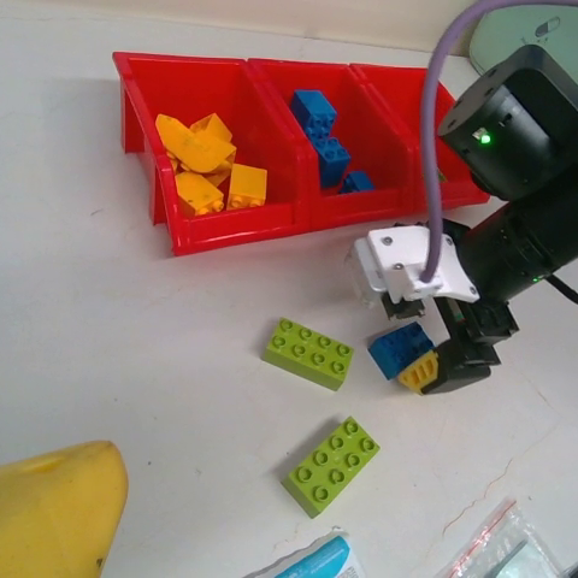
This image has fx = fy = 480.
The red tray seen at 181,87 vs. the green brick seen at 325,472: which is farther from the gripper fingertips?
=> the red tray
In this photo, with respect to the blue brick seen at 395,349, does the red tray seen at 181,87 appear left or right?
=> left
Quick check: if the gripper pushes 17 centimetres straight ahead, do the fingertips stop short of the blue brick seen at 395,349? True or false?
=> true
